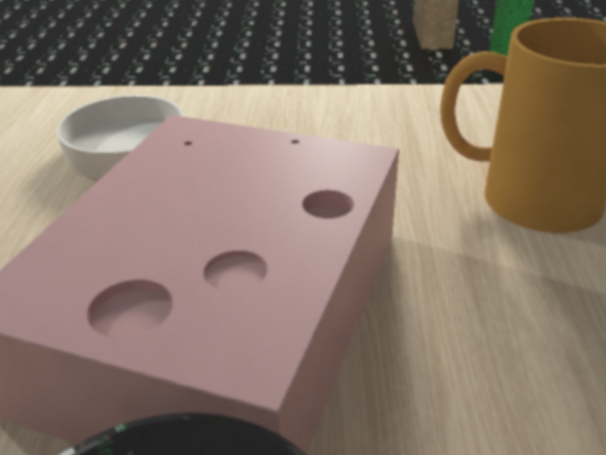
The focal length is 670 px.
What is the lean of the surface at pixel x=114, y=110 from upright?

~7 degrees

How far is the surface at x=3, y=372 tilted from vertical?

~0 degrees

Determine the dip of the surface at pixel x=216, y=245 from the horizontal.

~1 degree

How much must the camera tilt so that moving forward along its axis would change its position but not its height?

~36 degrees

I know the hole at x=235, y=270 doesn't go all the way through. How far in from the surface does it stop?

~0.004 metres

